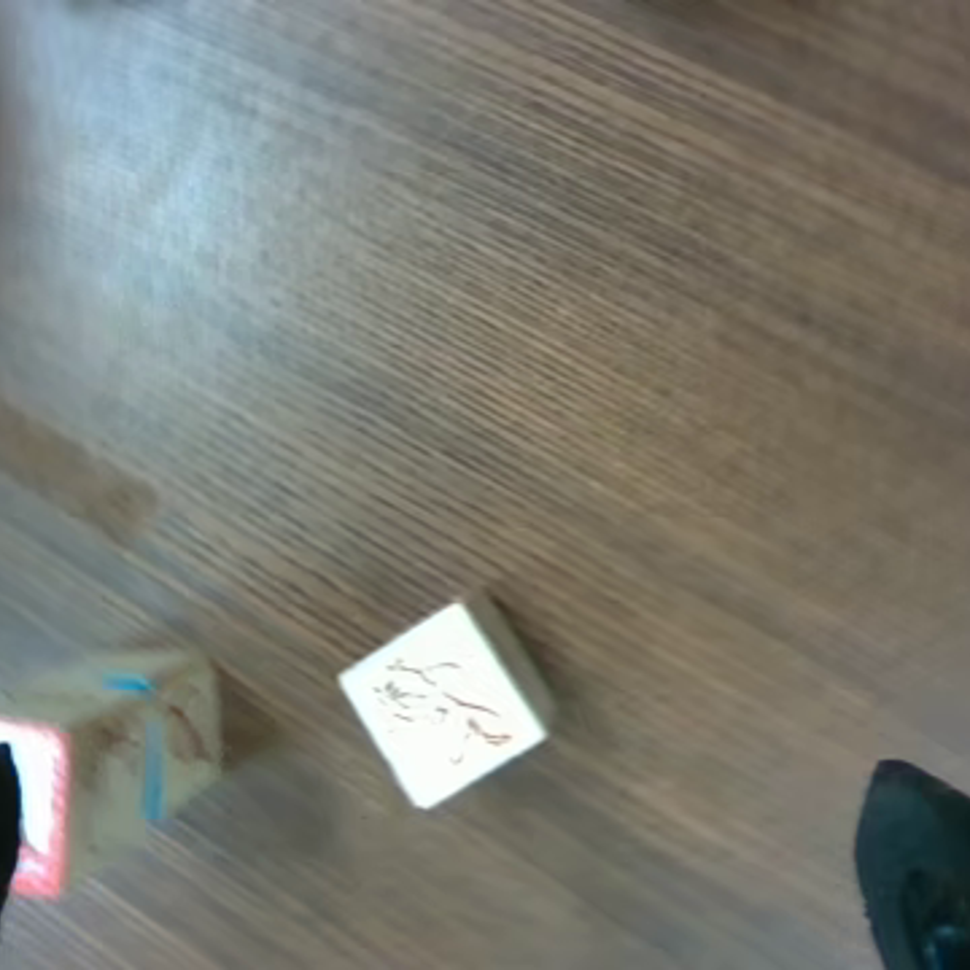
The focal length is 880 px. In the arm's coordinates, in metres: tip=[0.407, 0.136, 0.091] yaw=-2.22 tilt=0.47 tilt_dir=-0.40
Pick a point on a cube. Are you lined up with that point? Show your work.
Cube: at (451, 699)
Where the gripper would land: (487, 677)
Gap right in the image ≈ -0.007 m
Gap up in the image ≈ -0.005 m
Image right, in the arm's axes = (cos(yaw), sin(yaw)) = (cos(-2.22), sin(-2.22)) = (-0.605, -0.797)
Image up, in the arm's axes = (-sin(yaw), cos(yaw)) = (0.797, -0.605)
Move = gap right · image right + gap up · image up = -0.007 · (-0.605, -0.797) + (-0.005) · (0.797, -0.605) = (0.000, 0.009) m
Goal = tip + move = (0.407, 0.136) + (0.000, 0.009) = (0.407, 0.145) m
Distance to move = √(0.000² + 0.009²) = 0.009 m
Lined up (within 0.02 m)? 0.009 < 0.02, so yes
